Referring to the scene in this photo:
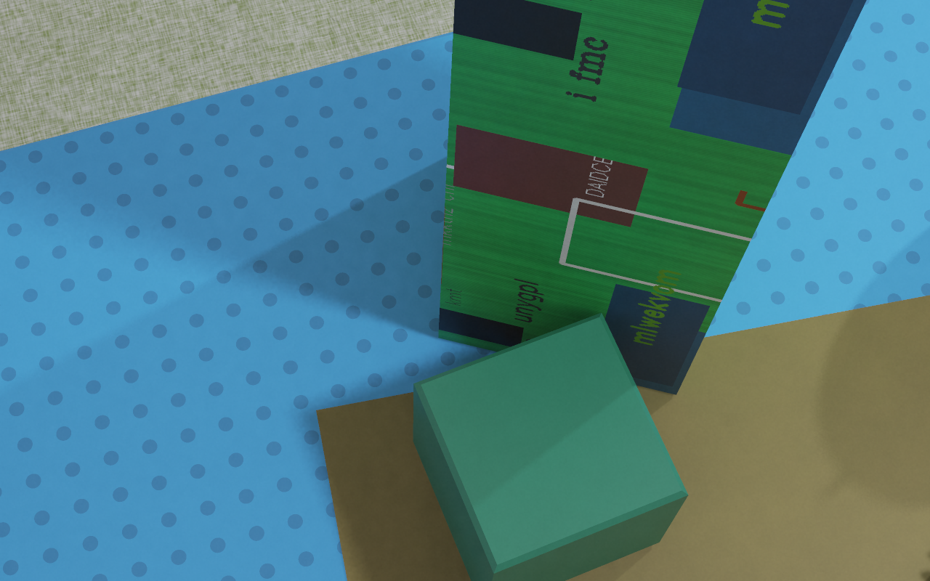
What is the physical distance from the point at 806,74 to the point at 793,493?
0.609 feet

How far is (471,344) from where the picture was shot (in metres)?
0.46

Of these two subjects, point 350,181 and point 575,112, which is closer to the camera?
point 575,112

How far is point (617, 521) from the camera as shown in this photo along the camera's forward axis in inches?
15.35

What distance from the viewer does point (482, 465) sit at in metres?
0.39

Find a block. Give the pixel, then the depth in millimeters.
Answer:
[546, 457], 394 millimeters

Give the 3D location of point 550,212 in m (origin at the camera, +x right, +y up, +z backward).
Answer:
(0.020, 0.018, -0.369)

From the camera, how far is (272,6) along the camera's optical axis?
1.34 m

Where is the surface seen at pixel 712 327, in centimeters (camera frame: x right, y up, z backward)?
(7.2, -1.1, -46.6)

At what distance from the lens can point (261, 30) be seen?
1.33 meters

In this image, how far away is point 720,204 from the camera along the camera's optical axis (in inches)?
13.58

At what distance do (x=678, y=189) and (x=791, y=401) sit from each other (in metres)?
0.14

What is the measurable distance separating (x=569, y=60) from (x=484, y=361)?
11.6cm

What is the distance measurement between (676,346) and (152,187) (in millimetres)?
166

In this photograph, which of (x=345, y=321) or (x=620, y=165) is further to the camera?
(x=345, y=321)

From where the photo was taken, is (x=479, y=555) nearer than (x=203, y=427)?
Yes

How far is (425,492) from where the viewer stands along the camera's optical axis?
444 mm

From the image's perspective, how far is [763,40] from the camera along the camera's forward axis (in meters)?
0.28
